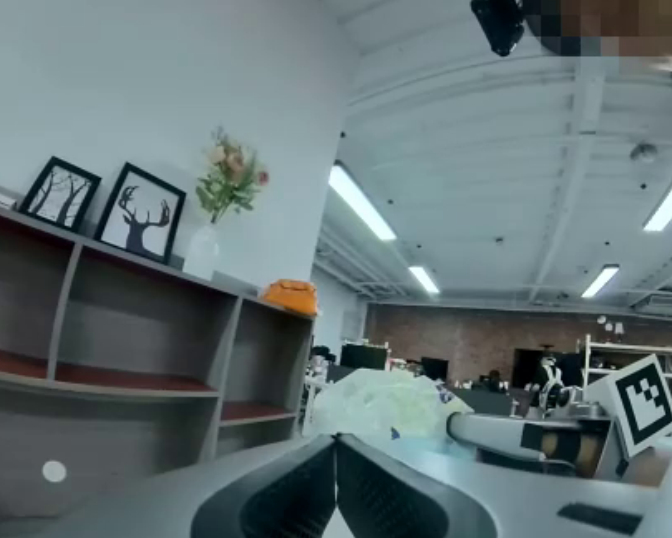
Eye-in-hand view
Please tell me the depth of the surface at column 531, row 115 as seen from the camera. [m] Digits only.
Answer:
1.42
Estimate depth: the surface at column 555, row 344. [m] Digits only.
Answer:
3.61
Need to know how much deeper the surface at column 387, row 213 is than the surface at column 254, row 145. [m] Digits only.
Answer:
2.30
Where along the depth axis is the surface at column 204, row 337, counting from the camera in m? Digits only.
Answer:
0.54
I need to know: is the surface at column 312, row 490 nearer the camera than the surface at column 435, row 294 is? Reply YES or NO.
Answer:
YES
